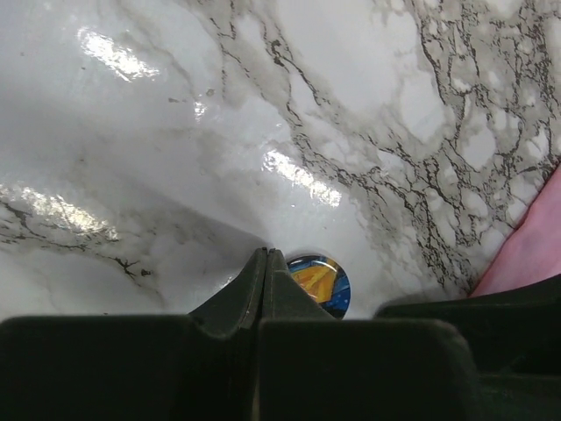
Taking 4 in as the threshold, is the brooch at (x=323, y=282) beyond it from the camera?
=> yes
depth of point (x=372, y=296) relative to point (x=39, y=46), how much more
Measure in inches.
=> It's 2.9 in farther away.
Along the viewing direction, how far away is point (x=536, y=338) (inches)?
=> 6.4 in.
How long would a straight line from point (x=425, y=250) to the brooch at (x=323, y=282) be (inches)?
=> That's roughly 2.5 in.
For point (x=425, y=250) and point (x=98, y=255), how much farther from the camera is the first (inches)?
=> 2.2 in behind.
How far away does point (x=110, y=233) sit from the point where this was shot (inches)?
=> That's 5.1 in.
